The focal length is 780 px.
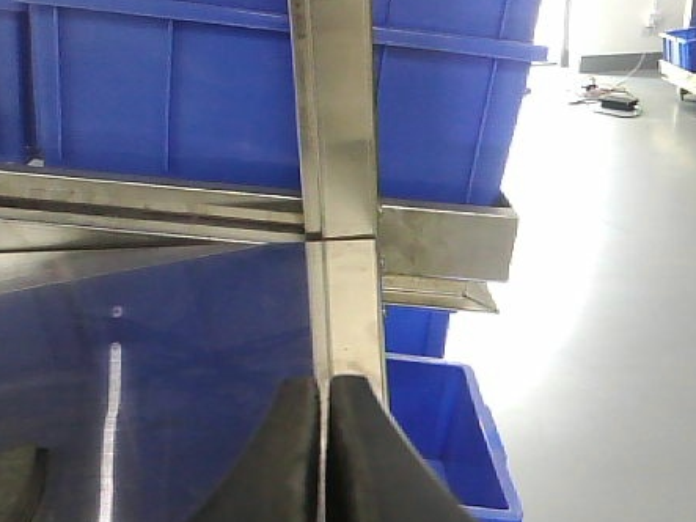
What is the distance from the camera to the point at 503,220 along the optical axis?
2.307 ft

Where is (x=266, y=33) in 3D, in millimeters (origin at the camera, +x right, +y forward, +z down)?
(-72, 677, -200)

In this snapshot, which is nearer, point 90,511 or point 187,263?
point 90,511

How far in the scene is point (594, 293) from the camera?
2.337 m

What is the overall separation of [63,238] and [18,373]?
0.214 metres

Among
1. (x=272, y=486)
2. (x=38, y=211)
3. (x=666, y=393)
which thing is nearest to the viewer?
(x=272, y=486)

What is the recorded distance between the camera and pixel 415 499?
0.276 feet

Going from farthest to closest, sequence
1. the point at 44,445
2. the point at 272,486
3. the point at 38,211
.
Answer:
the point at 38,211 → the point at 44,445 → the point at 272,486

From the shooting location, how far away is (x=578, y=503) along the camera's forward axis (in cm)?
154.5

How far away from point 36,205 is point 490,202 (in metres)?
0.422

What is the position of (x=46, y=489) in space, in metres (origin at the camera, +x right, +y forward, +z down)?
(-0.146, 0.375, 0.111)

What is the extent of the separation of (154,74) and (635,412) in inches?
58.02

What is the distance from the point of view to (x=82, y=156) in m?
0.728

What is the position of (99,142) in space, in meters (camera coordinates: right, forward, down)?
(-0.234, 0.723, -0.112)

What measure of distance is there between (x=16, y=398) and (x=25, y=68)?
0.412 m

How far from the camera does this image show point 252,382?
1.499 ft

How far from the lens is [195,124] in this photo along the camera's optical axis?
71.5 cm

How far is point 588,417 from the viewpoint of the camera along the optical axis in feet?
5.882

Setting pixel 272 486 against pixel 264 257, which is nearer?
pixel 272 486

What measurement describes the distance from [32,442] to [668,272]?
2.334m

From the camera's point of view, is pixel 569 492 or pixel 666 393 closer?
pixel 569 492

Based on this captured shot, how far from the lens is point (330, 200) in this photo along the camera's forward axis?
646 millimetres

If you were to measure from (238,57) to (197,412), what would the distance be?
37.0 cm
